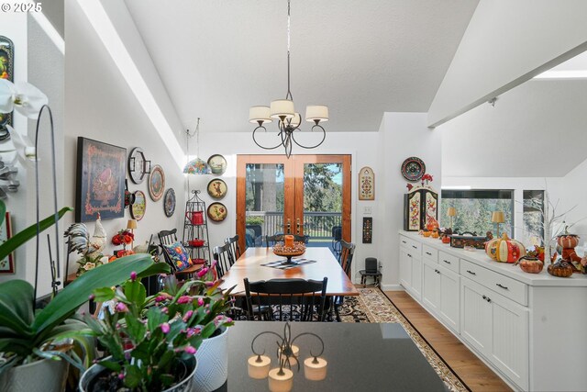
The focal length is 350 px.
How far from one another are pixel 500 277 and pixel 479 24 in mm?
2600

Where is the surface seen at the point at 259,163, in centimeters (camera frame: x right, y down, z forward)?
(-59, -55, 599)

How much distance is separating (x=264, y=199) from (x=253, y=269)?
9.53 ft

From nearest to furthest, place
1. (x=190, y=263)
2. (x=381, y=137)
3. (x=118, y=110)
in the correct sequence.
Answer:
1. (x=118, y=110)
2. (x=190, y=263)
3. (x=381, y=137)

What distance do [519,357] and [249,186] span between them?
446 cm

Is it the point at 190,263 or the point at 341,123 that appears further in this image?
the point at 341,123

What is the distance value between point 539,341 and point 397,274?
3.03 metres

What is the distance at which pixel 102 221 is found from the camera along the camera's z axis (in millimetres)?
3275

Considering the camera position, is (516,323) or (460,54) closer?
(516,323)

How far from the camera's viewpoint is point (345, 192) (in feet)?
19.4

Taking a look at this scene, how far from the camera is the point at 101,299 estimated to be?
65cm

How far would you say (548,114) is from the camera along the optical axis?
15.0ft

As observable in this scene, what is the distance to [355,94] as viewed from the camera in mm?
4891

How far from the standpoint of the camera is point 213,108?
5262 millimetres

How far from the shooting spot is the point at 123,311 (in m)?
0.64

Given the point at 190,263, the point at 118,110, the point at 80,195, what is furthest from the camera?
the point at 190,263

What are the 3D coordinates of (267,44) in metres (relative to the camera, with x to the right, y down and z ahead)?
(-0.31, -1.77, 4.09)

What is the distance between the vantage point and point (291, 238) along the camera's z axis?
357 cm

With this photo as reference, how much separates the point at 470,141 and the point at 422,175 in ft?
3.48

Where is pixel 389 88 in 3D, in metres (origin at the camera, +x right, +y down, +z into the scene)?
(1.31, -1.46, 4.77)

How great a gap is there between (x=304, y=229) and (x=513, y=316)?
3.76 meters

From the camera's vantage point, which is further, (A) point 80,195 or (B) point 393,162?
(B) point 393,162

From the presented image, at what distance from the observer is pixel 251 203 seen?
5992 millimetres
